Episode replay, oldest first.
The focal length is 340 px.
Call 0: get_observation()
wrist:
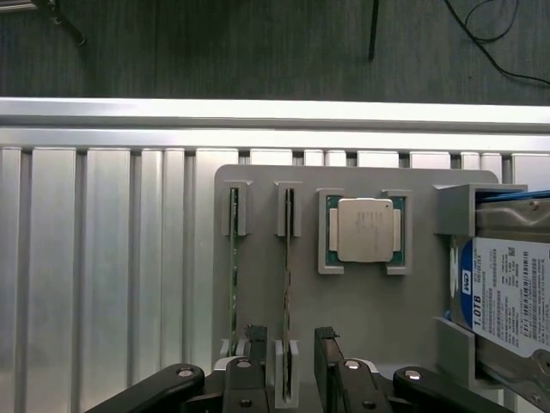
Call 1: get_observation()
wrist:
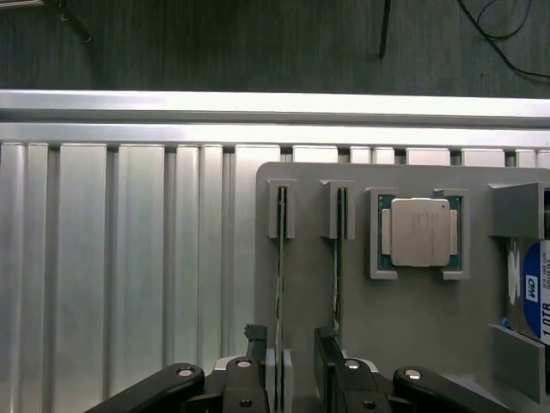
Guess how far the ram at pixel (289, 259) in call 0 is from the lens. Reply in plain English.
Along the camera's viewing axis, the ram at pixel (289, 259) in call 0 is 22.8 cm out.

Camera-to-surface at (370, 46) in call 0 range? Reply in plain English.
The camera is separated from the surface at (370, 46) in call 0 by 110.4 cm.

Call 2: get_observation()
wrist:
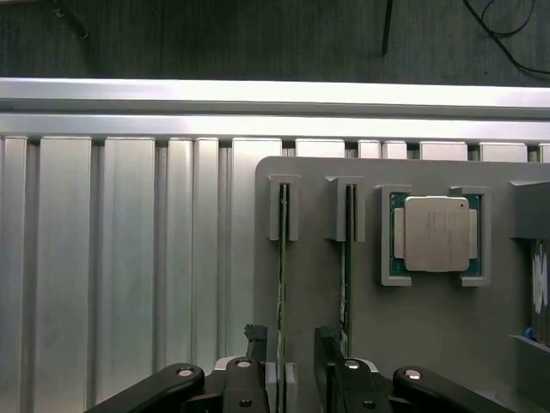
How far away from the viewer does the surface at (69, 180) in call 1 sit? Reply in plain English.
The camera is separated from the surface at (69, 180) in call 1 by 22.8 cm.

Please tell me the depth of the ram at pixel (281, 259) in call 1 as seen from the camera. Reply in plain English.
The camera is separated from the ram at pixel (281, 259) in call 1 by 20.4 cm.

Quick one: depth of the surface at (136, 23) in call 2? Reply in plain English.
Looking through the camera, the surface at (136, 23) in call 2 is about 104.8 cm away.

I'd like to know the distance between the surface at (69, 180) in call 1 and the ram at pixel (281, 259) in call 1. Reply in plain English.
Taking depth into account, the surface at (69, 180) in call 1 and the ram at pixel (281, 259) in call 1 are 15.3 cm apart.

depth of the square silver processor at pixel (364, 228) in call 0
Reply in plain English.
The image puts the square silver processor at pixel (364, 228) in call 0 at a depth of 22.9 cm.

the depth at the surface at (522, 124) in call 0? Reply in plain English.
In camera coordinates, the surface at (522, 124) in call 0 has a depth of 25.8 cm.

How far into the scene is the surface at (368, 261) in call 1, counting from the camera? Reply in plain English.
The camera sees the surface at (368, 261) in call 1 at a depth of 22.2 cm.

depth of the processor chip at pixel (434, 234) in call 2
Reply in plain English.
From where the picture was taken, the processor chip at pixel (434, 234) in call 2 is about 19.2 cm away.

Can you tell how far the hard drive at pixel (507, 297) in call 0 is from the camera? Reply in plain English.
From the look of it, the hard drive at pixel (507, 297) in call 0 is 18.1 cm from the camera.

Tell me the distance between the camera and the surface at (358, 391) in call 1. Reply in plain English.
The surface at (358, 391) in call 1 sits 8.6 cm from the camera.

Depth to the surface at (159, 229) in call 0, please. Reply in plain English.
Along the camera's viewing axis, the surface at (159, 229) in call 0 is 24.7 cm out.

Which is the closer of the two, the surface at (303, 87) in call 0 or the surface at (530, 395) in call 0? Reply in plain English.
Looking at the surface at (303, 87) in call 0 and the surface at (530, 395) in call 0, the camera sits closer to the surface at (530, 395) in call 0.

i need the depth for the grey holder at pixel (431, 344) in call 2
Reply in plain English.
Measured from the camera, the grey holder at pixel (431, 344) in call 2 is 20.4 cm away.

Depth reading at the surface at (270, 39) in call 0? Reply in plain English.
Relative to the camera, the surface at (270, 39) in call 0 sits at a depth of 110.6 cm.

